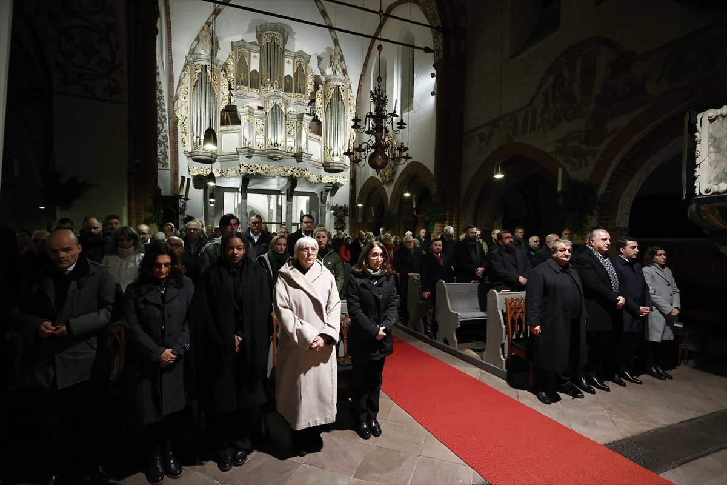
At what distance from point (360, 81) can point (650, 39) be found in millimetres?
12968

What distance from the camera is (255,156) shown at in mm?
14500

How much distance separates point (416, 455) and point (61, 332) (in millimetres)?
2519

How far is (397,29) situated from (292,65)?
15.2 feet

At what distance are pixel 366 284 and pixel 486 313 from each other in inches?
108

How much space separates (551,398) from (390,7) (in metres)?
14.4

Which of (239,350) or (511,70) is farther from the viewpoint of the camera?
(511,70)

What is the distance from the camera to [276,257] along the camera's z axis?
4539mm

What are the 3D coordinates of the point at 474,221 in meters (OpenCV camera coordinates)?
(3.12, -0.59, 10.05)

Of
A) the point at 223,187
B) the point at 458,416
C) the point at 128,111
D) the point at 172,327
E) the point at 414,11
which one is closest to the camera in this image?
the point at 172,327

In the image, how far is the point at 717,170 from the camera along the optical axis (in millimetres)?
2971

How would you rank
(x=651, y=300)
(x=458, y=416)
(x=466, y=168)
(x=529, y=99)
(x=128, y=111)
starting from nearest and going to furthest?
(x=458, y=416) < (x=651, y=300) < (x=128, y=111) < (x=529, y=99) < (x=466, y=168)

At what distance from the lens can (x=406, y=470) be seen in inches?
100

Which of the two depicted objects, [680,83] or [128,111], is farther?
[128,111]

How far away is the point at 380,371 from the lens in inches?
113

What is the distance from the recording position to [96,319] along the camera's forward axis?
7.36 ft

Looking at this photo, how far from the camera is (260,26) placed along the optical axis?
14.8m

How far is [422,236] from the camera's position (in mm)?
10164

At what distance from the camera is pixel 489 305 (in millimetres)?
4461

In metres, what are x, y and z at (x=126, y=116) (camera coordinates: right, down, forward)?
(-3.92, -2.08, 5.92)

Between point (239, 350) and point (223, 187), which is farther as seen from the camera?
point (223, 187)

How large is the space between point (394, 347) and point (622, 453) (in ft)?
9.94

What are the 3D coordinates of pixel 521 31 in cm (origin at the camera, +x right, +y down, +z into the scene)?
(390, -521, 885)
